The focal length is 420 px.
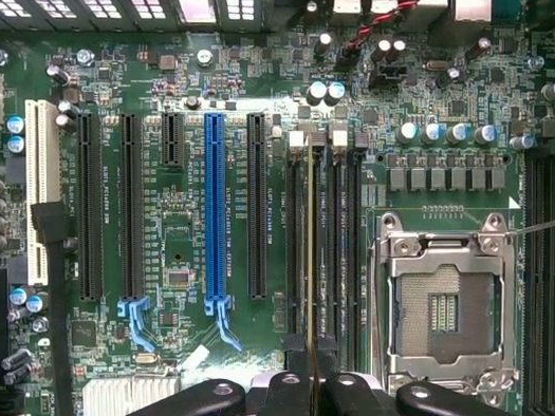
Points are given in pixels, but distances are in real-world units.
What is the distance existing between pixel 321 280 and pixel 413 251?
4.9cm

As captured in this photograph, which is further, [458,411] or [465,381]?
[465,381]

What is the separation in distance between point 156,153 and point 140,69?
0.043m

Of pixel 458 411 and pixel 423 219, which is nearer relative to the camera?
pixel 458 411

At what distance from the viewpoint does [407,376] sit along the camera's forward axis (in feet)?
0.688

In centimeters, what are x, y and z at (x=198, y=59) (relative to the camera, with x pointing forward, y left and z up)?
(20.8, 3.9, 7.4)

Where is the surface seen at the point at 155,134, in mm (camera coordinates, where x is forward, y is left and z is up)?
(208, 61, 37)

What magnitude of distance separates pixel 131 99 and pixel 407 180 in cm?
14.4

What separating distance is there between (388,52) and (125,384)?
0.208 metres

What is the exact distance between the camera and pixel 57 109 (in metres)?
0.201

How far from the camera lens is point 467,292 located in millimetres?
213

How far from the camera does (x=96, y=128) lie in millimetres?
202

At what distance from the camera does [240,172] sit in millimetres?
210

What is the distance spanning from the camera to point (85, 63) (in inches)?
8.07

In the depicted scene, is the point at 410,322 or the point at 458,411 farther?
the point at 410,322

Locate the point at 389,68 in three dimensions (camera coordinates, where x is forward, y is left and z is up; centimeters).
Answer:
(20.2, -5.4, 6.7)

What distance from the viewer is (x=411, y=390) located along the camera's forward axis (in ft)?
0.326

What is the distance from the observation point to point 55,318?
0.194m

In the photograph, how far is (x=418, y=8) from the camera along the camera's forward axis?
0.192m

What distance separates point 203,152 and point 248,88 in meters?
0.040

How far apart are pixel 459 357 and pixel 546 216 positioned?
0.284 feet
